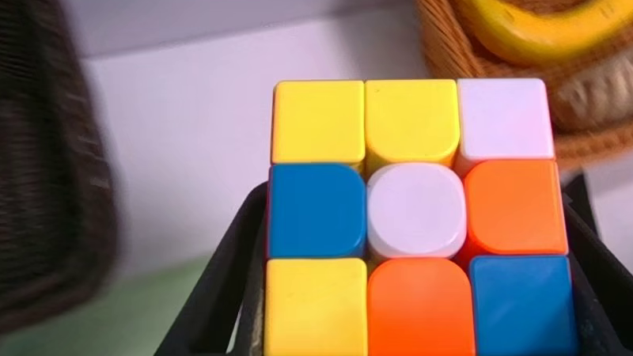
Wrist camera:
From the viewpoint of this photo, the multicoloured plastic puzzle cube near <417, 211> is 4 in away.
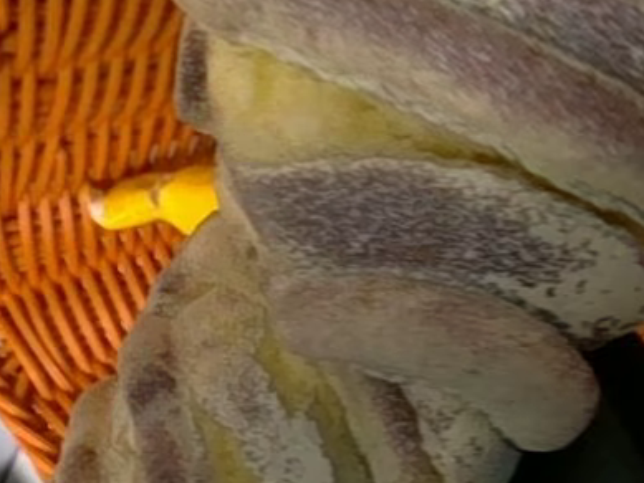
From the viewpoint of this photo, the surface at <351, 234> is 3 in away.
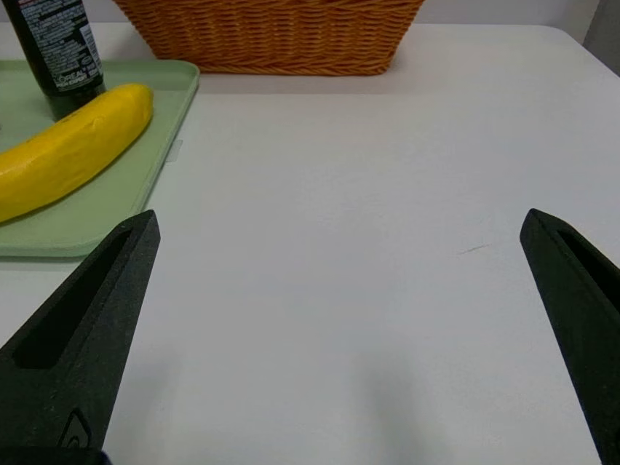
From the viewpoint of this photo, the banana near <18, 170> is 10 in away.
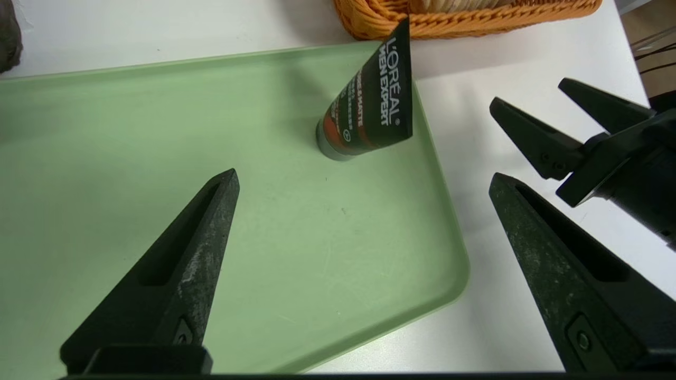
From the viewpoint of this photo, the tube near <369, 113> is 9 in away.
